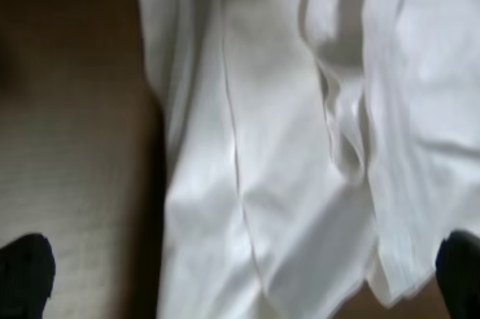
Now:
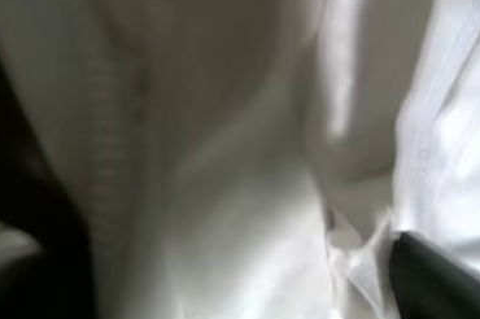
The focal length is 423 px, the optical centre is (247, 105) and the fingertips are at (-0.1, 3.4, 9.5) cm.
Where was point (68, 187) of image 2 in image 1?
[150, 44]
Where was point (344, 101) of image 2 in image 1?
[333, 12]
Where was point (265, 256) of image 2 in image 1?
[280, 99]
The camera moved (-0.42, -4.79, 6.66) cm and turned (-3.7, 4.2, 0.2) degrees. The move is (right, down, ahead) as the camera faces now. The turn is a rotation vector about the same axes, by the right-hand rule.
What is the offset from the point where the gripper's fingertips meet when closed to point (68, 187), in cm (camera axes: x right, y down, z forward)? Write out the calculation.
Match in image 1: (150, 44)
Lens distortion: small
Corrected for the turn = (150, 44) rotated by (3.7, -4.2, -0.2) degrees = (115, 15)
Disparity in y = 15 - 187 = -172 px
Pixels from centre = 15 - 105 = -90 px
Depth = (focal length × move down - pixels from centre × move ahead) / disparity = (423 × (-4.79) - (-90) × 6.66) / (-172) = (-2026.17 - (-599.4)) / (-172) = -1426.77 / (-172) = 8.3 cm
Right of the camera = (x - centre x) × depth / focal length = (68 - 247) × 8.3 / 423 = -3.5 cm
Down from the camera = (y - centre y) × depth / focal length = (187 - 105) × 8.3 / 423 = 1.6 cm
From the fingertips = (right, down, depth) - fingertips = (-3.5, 1.6, 8.3) - (-0.1, 3.4, 9.5) = (-3.4, -1.8, -1.2) cm
If I closed now, would that point be between the fingertips? no
